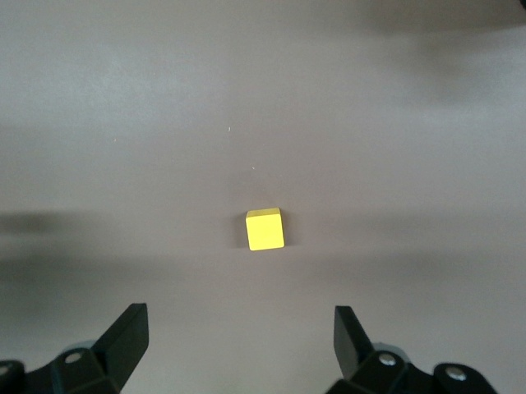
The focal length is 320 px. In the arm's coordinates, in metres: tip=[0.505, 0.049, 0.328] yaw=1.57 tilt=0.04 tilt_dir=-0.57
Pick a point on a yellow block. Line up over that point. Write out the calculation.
Yellow block: at (264, 222)
Going straight down, the gripper lands at: (260, 205)
Gap right in the image ≈ 0.007 m
Gap up in the image ≈ -0.014 m
Image right, in the arm's axes = (cos(yaw), sin(yaw)) = (cos(1.57), sin(1.57)) = (0.001, 1.000)
Image up, in the arm's axes = (-sin(yaw), cos(yaw)) = (-1.000, 0.001)
Move = gap right * image right + gap up * image up = 0.007 * (0.001, 1.000) + (-0.014) * (-1.000, 0.001) = (0.014, 0.007) m
Target = tip + move = (0.505, 0.049) + (0.014, 0.007) = (0.519, 0.056) m
Distance to move = sqrt(0.014^2 + 0.007^2) = 0.016 m
Lined up already (within 0.02 m)? 0.016 < 0.02, so yes
